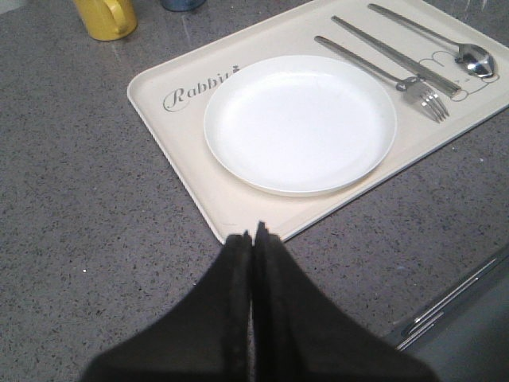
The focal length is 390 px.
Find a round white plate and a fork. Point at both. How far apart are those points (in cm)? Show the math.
Round white plate: at (299, 125), depth ~ 39.0 cm
Fork: at (419, 91), depth ~ 39.4 cm
Difference in the image plane ~ 12.5 cm
Depth difference = 39.4 - 39.0 = 0.4 cm
Straight-line distance = sqrt(difference in the image plane**2 + depth difference**2) = sqrt(12.5**2 + 0.4**2) = 12.5 cm
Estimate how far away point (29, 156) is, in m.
0.398
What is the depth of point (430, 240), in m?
0.310
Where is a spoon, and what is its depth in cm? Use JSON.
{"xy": [475, 60], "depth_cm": 42.6}
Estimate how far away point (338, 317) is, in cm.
7.5
